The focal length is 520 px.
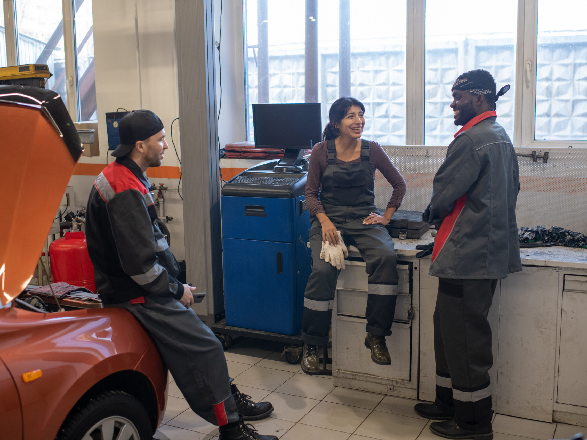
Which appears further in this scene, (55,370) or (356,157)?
(356,157)

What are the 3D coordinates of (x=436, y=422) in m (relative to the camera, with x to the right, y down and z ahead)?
(0.72, 1.01, 2.62)

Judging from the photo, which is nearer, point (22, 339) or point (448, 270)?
point (22, 339)

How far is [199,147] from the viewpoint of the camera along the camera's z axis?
3.59 meters

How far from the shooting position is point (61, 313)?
1808 millimetres

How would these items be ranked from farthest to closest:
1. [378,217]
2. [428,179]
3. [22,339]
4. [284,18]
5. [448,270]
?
1. [284,18]
2. [428,179]
3. [378,217]
4. [448,270]
5. [22,339]

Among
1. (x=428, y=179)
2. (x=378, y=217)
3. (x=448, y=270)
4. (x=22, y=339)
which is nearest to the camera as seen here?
(x=22, y=339)

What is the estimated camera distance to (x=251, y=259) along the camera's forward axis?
11.4 ft

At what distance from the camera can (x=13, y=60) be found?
6.17 meters

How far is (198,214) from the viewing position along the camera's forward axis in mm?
3673

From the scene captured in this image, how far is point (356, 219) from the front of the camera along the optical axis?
3075 mm

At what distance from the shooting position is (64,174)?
1639 mm

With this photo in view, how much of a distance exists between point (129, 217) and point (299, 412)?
1467mm

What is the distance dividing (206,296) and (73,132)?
7.36 ft

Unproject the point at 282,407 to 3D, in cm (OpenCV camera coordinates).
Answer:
(-6, 102, 286)

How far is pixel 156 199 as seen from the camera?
4.67 m

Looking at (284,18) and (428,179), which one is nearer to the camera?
(428,179)

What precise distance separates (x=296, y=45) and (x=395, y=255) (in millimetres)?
2223

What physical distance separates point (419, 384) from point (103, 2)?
4221mm

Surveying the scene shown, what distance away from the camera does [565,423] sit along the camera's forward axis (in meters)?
2.62

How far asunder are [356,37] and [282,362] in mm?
2478

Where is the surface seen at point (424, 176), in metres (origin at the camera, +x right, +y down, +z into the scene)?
(0.91, -0.30, 3.63)

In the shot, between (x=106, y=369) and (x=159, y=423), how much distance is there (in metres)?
0.46
